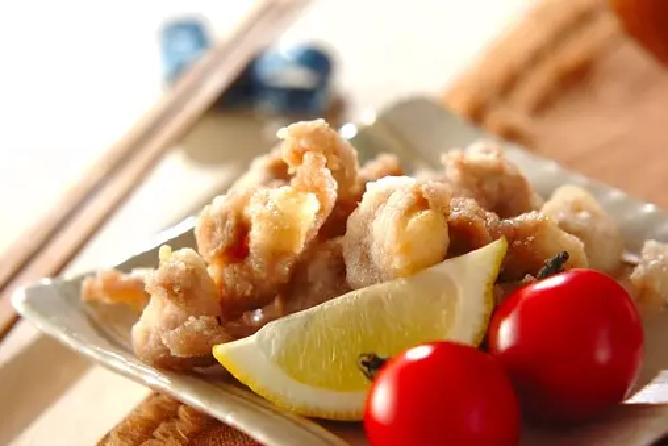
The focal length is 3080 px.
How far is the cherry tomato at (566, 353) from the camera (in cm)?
62.3
